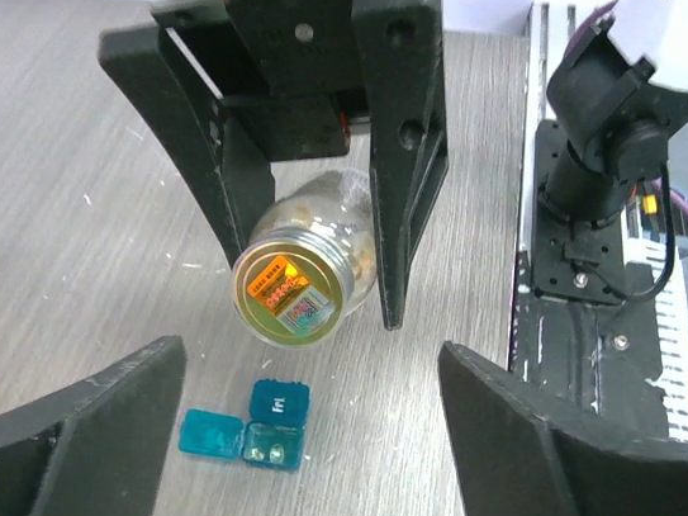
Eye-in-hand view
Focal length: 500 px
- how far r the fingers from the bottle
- 2.3 cm
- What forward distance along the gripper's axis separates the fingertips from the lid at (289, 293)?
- 1.9 cm
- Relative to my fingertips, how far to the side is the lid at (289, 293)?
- Left by 0.7 cm
